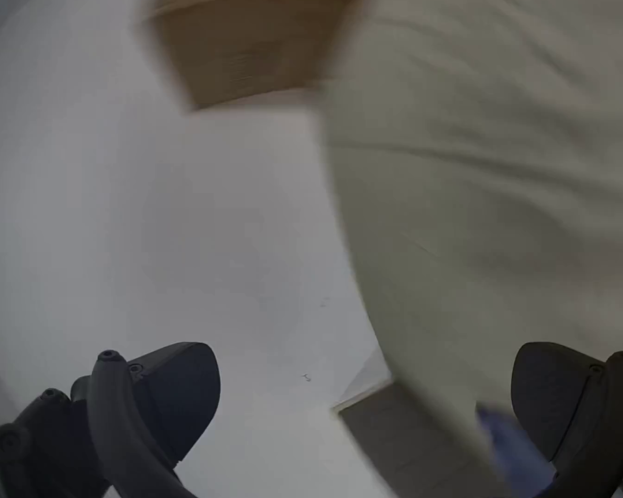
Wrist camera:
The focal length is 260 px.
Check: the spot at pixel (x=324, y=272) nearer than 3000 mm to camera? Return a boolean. True
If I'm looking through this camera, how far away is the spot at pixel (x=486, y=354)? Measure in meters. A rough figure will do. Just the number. 0.44
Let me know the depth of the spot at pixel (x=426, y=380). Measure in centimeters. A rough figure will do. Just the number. 90
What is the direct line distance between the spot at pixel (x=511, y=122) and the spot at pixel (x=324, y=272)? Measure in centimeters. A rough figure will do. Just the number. 96
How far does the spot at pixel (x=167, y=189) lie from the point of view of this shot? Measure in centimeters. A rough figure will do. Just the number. 94
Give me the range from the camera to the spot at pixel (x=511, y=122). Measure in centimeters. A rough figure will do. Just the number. 21
